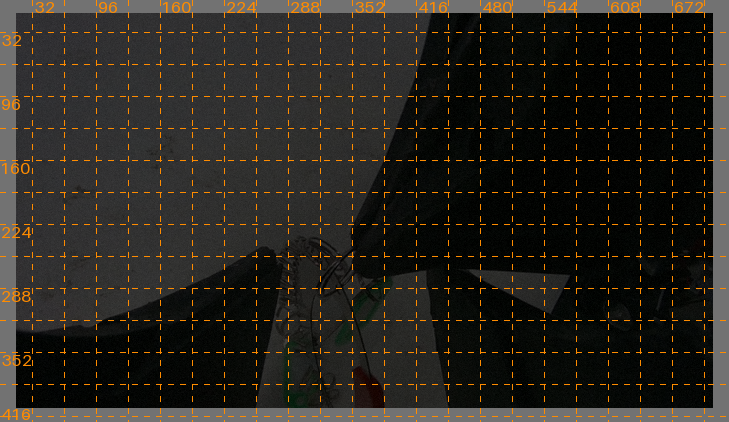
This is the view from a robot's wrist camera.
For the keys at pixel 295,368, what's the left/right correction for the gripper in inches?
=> left by 1.7 inches
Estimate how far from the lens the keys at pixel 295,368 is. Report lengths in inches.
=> 9.9 inches
